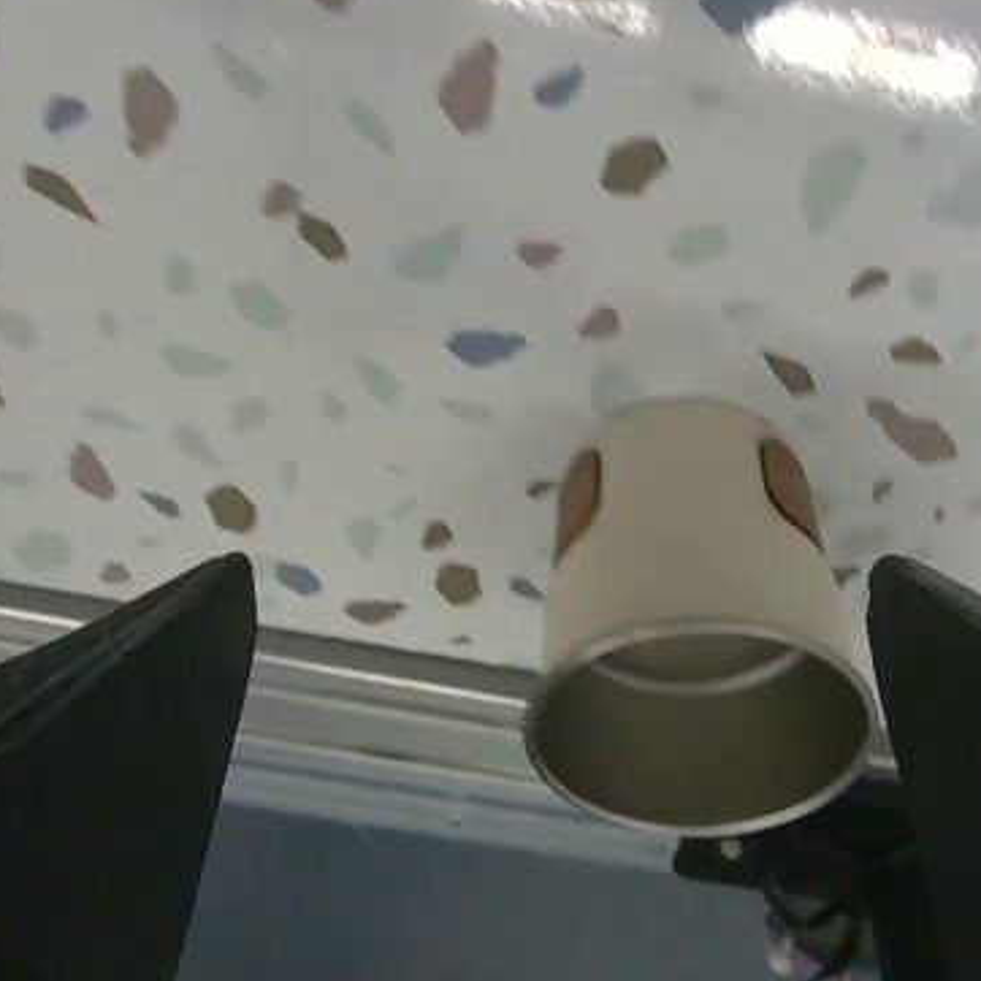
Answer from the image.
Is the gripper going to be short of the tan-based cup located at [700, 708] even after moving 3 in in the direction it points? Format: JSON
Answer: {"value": false}
